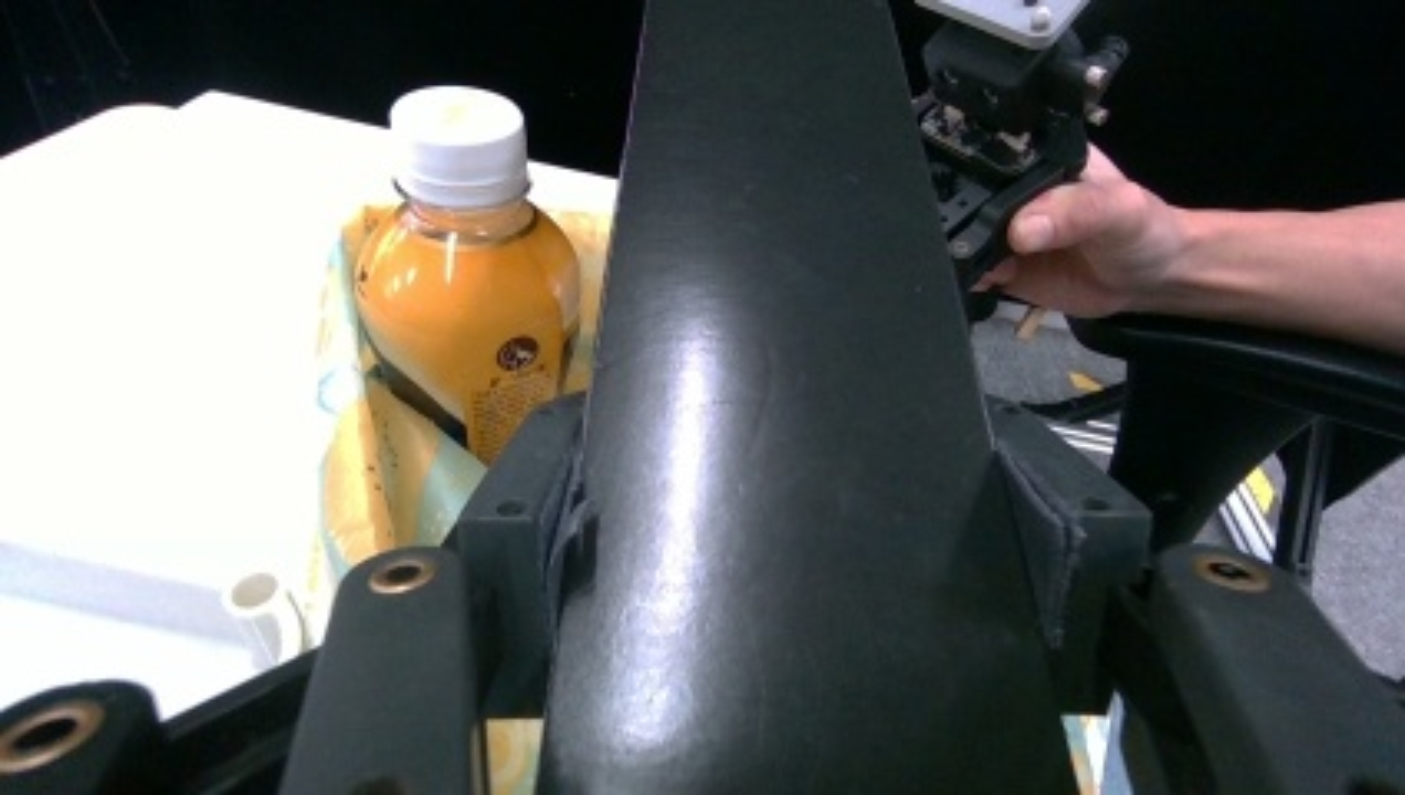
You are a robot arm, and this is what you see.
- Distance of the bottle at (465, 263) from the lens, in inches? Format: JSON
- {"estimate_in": 7.0}
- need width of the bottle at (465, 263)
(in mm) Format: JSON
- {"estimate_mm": 55}
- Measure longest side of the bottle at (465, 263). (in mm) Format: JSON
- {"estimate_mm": 84}
